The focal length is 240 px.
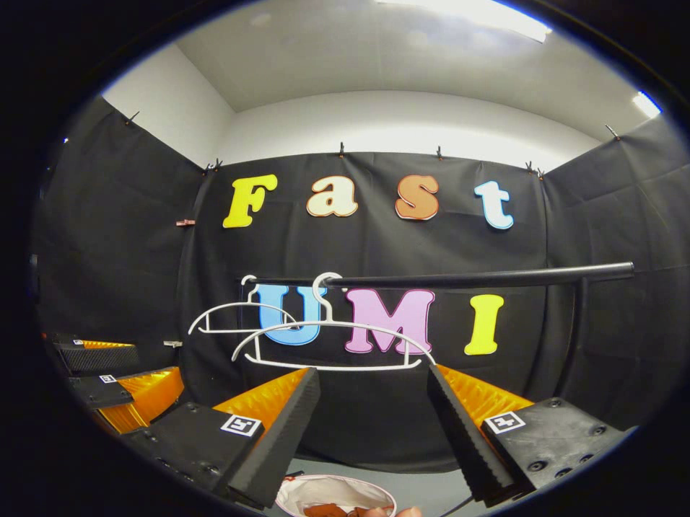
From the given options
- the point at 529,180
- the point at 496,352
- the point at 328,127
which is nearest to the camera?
the point at 496,352

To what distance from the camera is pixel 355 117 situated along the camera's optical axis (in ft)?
4.505

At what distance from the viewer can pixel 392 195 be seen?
0.995 metres

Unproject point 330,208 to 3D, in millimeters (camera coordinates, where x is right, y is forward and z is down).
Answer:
(-65, 1001, -250)

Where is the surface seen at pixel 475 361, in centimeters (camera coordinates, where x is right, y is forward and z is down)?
(54.9, 78.1, 50.5)

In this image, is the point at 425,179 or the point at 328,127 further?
the point at 328,127

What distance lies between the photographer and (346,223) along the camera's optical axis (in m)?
0.979

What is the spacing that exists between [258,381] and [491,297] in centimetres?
115.3

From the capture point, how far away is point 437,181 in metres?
0.993

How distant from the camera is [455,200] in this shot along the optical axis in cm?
95.7

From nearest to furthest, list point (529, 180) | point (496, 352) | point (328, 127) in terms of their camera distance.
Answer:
point (496, 352) → point (529, 180) → point (328, 127)

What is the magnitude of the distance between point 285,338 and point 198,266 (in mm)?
587

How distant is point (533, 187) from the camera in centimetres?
93.3

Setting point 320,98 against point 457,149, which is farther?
point 320,98

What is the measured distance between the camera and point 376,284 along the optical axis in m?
0.315

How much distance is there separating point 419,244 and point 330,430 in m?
1.059

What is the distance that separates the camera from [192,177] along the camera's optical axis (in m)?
1.047

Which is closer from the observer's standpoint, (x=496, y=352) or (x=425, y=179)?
(x=496, y=352)

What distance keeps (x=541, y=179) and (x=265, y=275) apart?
164.4cm

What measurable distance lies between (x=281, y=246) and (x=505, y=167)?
1.293m

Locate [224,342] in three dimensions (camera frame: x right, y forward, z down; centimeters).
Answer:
(-59.3, 93.5, 44.4)

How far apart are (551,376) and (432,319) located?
73.2cm

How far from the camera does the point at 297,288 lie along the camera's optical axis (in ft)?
3.068
